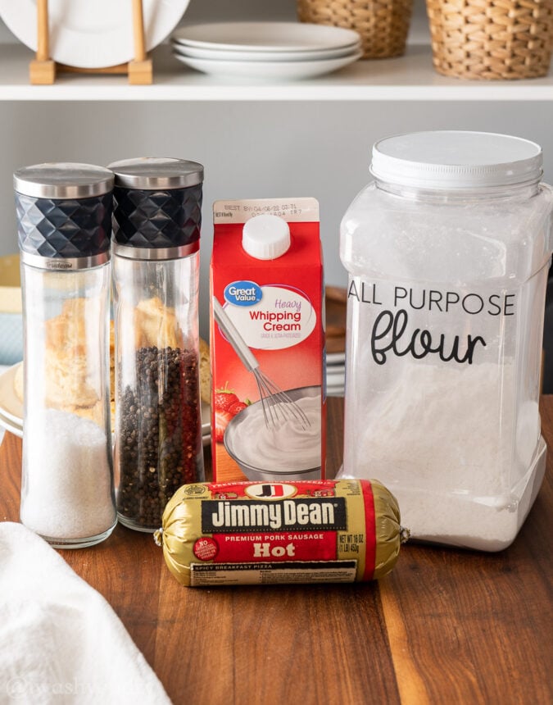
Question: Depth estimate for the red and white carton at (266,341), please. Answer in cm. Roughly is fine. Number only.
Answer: 94

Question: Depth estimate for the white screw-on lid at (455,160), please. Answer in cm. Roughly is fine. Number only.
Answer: 89

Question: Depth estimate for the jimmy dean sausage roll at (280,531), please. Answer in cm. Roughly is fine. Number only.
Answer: 88

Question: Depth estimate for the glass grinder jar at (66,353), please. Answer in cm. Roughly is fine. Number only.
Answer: 90

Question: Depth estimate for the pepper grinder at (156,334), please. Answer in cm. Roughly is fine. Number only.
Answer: 93

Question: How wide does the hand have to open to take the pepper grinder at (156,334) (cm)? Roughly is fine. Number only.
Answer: 6

